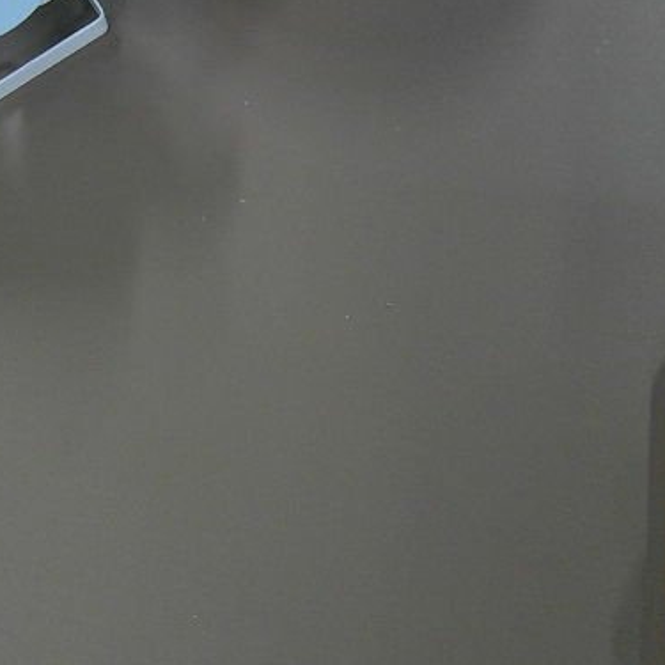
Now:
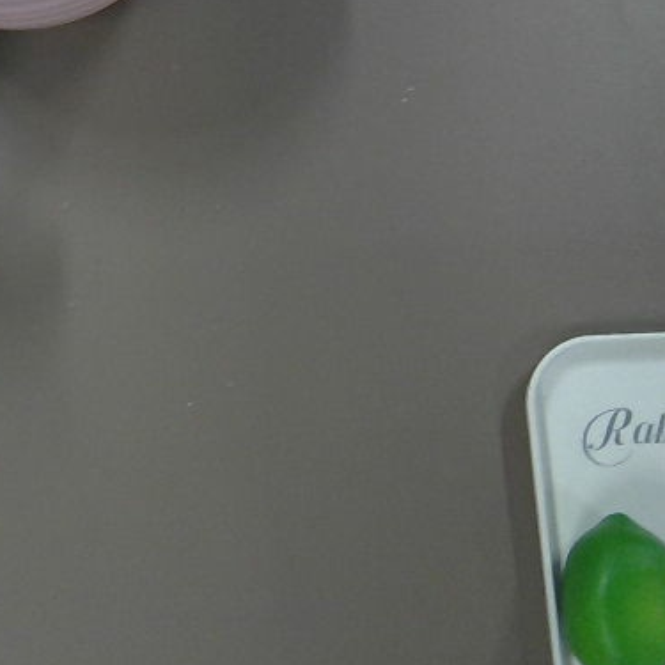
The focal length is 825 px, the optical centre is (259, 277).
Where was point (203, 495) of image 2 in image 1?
[347, 407]
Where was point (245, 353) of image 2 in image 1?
[406, 276]
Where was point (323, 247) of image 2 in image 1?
[497, 184]
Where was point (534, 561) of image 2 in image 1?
out of view
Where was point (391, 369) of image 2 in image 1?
[549, 315]
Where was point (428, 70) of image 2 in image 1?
[627, 23]
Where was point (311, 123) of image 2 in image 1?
[501, 58]
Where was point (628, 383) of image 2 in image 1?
out of view
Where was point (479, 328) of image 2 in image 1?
[644, 290]
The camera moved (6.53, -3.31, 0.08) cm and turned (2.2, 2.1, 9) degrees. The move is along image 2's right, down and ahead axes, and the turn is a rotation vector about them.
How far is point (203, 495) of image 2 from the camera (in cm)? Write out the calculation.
In image 1: (347, 407)
Lens distortion: small
Without the rotation = (347, 407) rotated by (-2.2, -2.1, -9) degrees = (339, 426)
Parallax in x = 339 - 203 = 136 px
Pixels from centre = 339 - 259 = 80 px
Depth = (focal length × move right - pixels from centre × move ahead) / parallax = (825 × 6.53 - 80 × 0.08) / 136 = (5387.25 - 6.4) / 136 = 5380.85 / 136 = 39.6 cm
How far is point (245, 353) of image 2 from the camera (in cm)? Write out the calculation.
In image 1: (406, 276)
Lens distortion: small
Without the rotation = (406, 276) rotated by (-2.2, -2.1, -9) degrees = (376, 287)
Parallax in x = 376 - 245 = 131 px
Pixels from centre = 376 - 259 = 117 px
Depth = (focal length × move right - pixels from centre × move ahead) / parallax = (825 × 6.53 - 117 × 0.08) / 131 = (5387.25 - 9.36) / 131 = 5377.89 / 131 = 41.1 cm
